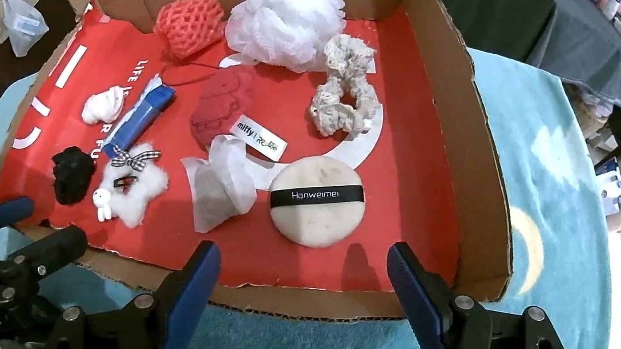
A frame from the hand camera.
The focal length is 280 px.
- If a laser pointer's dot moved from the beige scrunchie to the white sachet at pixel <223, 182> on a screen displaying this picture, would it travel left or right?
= left
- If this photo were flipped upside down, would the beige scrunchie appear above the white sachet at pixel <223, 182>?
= no
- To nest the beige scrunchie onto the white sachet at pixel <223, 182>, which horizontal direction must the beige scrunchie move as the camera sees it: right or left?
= left
